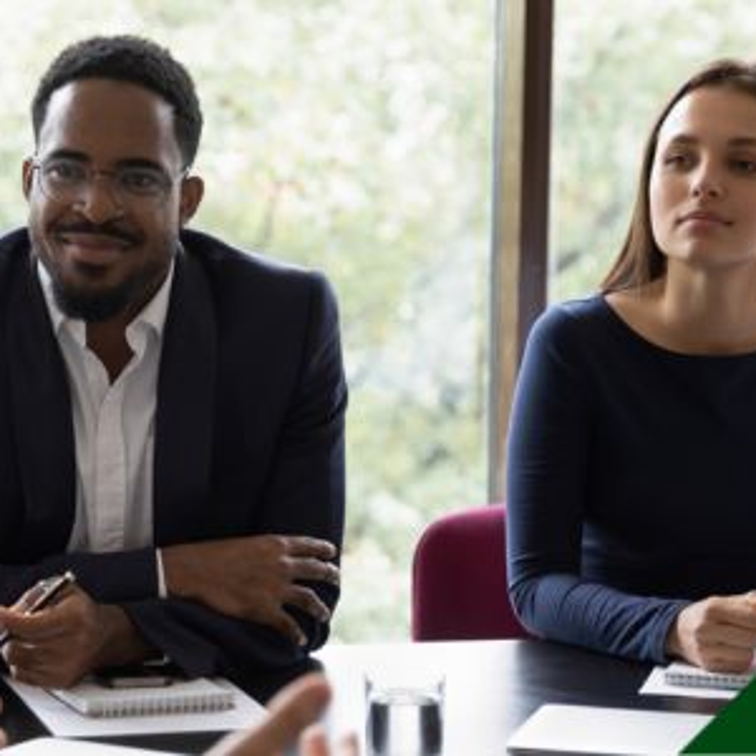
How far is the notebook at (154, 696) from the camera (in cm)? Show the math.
Endpoints: (55, 700), (235, 694)
Real size ≈ 21.3 cm
Apparent size = √((235 − 55)² + (700 − 694)²) = 180 px
Focal length ≈ 2020 px
Depth = focal length × real size / apparent size = 2020 × 21.3 / 180 = 239.0 cm
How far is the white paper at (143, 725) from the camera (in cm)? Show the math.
Endpoints: (27, 707), (264, 710)
Real size ≈ 27.5 cm
Apparent size = √((264 − 27)² + (710 − 707)²) = 237 px
Depth = focal length × real size / apparent size = 2020 × 27.5 / 237 = 234.4 cm
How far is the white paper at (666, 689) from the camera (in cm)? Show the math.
Endpoints: (640, 685), (738, 691)
Real size ≈ 12.6 cm
Apparent size = √((738 − 640)² + (691 − 685)²) = 98 px
Depth = focal length × real size / apparent size = 2020 × 12.6 / 98 = 259.7 cm
